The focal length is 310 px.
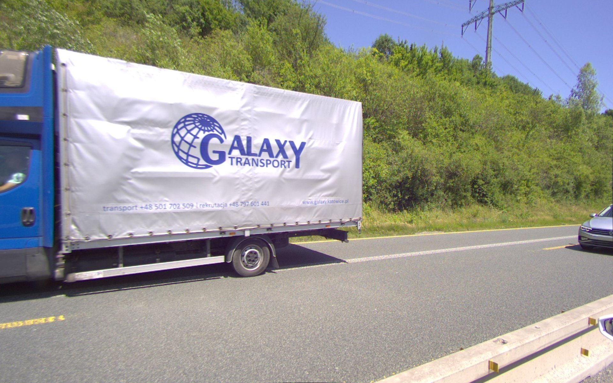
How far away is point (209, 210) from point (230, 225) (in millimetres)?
410

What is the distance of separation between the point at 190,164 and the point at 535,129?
40.8 meters

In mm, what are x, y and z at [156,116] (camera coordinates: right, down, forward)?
(-2197, -1074, 4529)

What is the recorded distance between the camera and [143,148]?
4717mm

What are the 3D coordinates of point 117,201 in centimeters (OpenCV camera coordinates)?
(-271, 10, 445)

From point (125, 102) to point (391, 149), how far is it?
5.03 m

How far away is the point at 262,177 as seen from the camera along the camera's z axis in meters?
5.39

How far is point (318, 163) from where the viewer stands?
6.04m

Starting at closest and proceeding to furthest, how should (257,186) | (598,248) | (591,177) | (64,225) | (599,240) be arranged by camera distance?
(64,225)
(257,186)
(598,248)
(599,240)
(591,177)

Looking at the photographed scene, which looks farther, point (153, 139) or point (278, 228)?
point (278, 228)

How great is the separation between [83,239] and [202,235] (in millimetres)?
1532

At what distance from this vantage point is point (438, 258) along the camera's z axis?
730cm

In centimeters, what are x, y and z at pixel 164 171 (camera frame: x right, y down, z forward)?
(-208, -30, 453)

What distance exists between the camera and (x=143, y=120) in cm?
449

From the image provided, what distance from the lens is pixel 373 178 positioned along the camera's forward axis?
665cm

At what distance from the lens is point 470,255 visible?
25.2ft

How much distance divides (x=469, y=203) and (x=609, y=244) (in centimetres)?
986

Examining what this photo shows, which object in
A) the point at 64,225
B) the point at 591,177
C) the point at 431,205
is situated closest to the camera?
the point at 64,225

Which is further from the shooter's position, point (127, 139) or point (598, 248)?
point (598, 248)

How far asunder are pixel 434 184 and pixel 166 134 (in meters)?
17.1

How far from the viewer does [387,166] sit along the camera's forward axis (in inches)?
269

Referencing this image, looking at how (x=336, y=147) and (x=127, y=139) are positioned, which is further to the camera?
(x=336, y=147)

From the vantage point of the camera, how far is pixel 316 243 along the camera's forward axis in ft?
20.4
